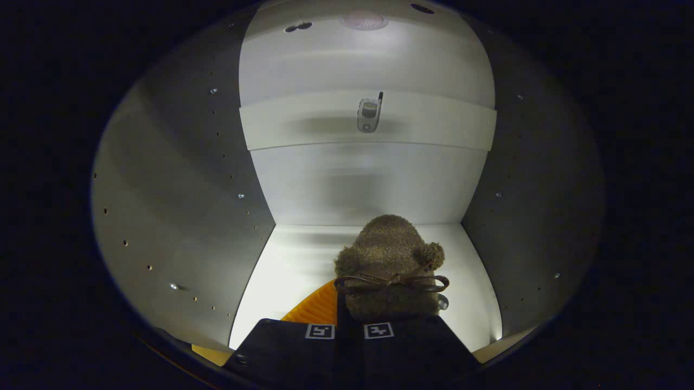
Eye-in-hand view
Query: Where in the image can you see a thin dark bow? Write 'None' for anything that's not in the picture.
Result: [391, 281]
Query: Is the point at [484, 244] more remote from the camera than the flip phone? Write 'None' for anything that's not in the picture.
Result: yes
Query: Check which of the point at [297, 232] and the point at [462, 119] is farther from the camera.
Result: the point at [297, 232]
